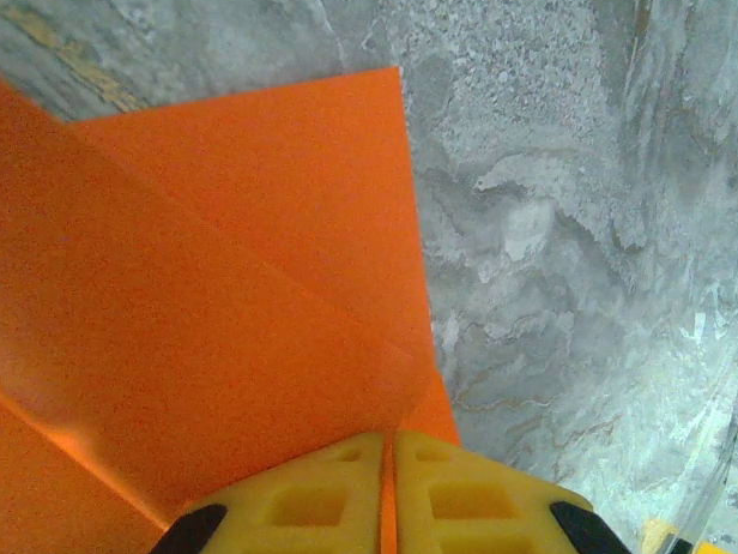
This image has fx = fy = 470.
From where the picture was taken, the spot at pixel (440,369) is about 10.5 centimeters away.
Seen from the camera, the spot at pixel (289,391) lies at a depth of 7.5 centimeters.
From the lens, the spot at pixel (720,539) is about 57.8 centimeters away.
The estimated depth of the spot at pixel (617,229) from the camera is 16.2 centimeters.
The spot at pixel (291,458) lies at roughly 7.8 centimeters from the camera.
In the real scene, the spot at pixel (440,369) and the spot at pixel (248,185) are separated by 6.2 centimeters, point to point.
